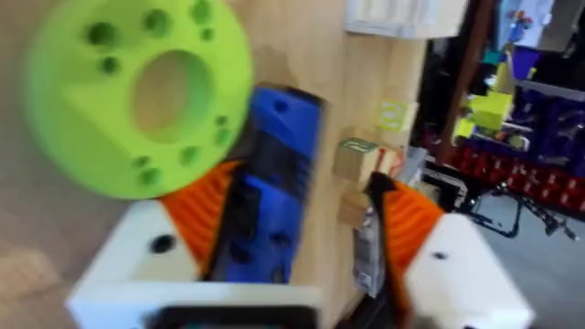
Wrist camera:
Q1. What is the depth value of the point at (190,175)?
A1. 0.180m

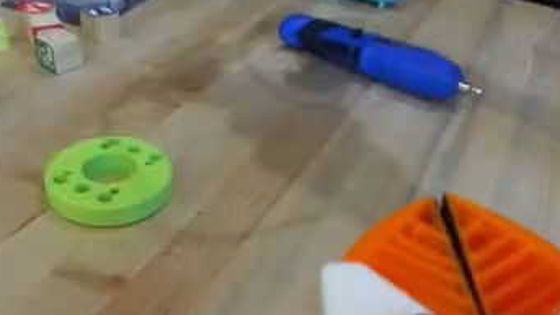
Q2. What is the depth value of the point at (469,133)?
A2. 0.558m

